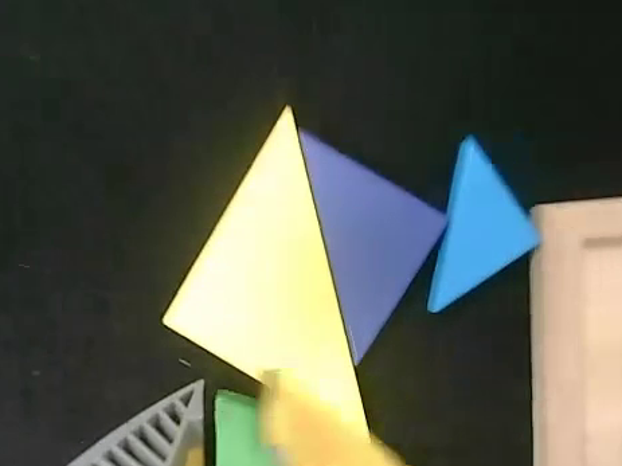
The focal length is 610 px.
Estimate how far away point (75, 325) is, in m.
0.18
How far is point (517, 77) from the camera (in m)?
0.17
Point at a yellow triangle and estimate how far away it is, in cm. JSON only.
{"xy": [262, 289], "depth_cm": 17.3}
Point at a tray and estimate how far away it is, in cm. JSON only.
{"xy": [558, 422], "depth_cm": 16.9}
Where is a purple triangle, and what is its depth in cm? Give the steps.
Pixel: (370, 239)
Opposite edges: (327, 248), (445, 219)
Span in the image = sqrt((445 - 327)^2 + (248 - 219)^2) = 122 px
Real span ≈ 3.2 cm
Depth = focal length * real span / span in the image = 610 * 3.2 / 122 = 16.0 cm
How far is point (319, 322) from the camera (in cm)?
17.2
